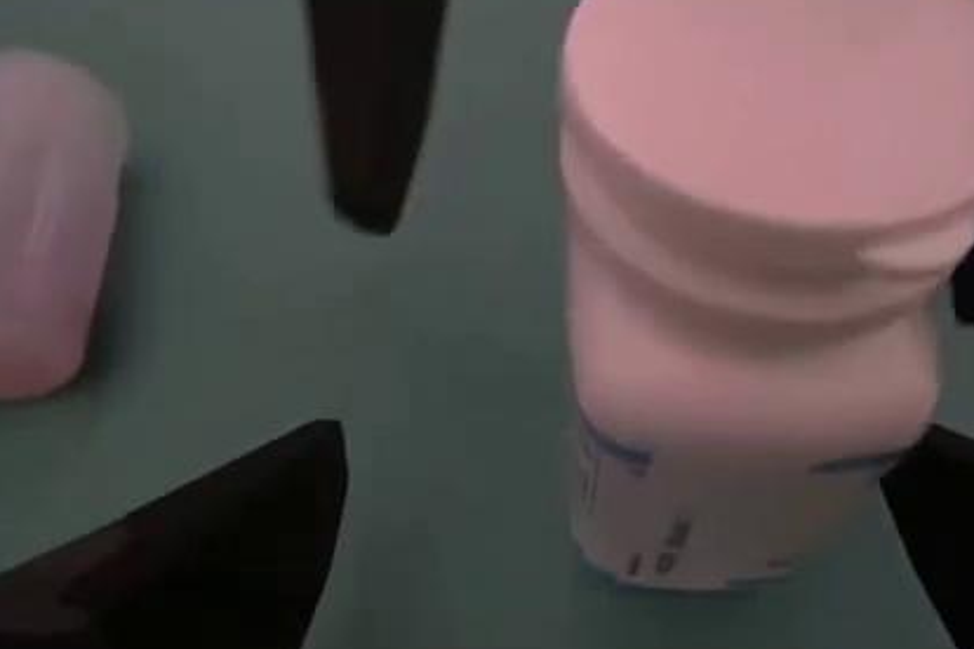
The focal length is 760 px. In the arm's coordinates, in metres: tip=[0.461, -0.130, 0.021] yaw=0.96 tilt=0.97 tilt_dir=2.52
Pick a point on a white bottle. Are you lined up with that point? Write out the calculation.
White bottle: at (801, 78)
Going straight down, the gripper lands at: (618, 457)
Offset right in the image ≈ 0.010 m
Offset up in the image ≈ 0.006 m
Image right, in the arm's axes = (cos(yaw), sin(yaw)) = (cos(0.96), sin(0.96)) = (0.574, 0.819)
Image up, in the arm's axes = (-sin(yaw), cos(yaw)) = (-0.819, 0.574)
Move = offset right × image right + offset up × image up = 0.010 × (0.574, 0.819) + 0.006 × (-0.819, 0.574) = (0.001, 0.012) m
Goal = tip + move = (0.461, -0.130) + (0.001, 0.012) = (0.462, -0.118) m
Distance to move = √(0.001² + 0.012²) = 0.012 m
Lined up (within 0.02 m)? 0.012 < 0.02, so yes
